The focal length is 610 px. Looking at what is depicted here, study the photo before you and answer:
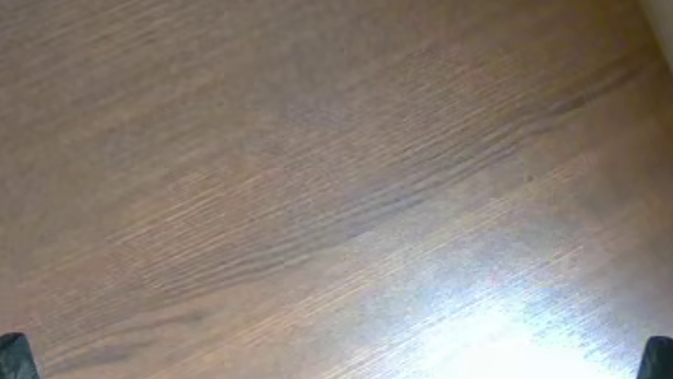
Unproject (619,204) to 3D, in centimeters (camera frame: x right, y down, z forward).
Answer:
(20.4, 1.0, 43.7)

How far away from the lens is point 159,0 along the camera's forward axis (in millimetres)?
380

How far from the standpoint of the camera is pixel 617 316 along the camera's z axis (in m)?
0.440

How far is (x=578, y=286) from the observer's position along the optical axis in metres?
0.434

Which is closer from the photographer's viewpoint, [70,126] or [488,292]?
[70,126]

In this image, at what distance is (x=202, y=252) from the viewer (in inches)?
15.37

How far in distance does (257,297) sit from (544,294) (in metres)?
0.200

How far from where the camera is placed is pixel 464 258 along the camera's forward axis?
0.419m

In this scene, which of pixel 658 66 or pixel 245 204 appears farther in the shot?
pixel 658 66

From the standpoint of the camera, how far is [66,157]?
14.77 inches

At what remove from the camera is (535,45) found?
42.1 centimetres

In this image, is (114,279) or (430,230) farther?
(430,230)

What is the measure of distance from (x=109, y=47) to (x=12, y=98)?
0.216 ft

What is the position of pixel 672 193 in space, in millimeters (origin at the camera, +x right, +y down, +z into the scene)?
(246, 2, 443)

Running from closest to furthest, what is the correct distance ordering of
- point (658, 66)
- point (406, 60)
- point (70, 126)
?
point (70, 126), point (406, 60), point (658, 66)

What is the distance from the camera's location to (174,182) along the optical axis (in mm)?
386

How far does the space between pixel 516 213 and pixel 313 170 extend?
0.478 feet

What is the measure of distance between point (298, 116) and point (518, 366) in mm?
230

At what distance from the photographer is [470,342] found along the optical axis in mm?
422

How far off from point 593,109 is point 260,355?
0.287m

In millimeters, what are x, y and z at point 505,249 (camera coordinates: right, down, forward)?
(117, 41, 424)

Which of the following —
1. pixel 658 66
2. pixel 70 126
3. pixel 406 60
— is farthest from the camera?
pixel 658 66

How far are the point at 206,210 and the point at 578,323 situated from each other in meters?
0.271
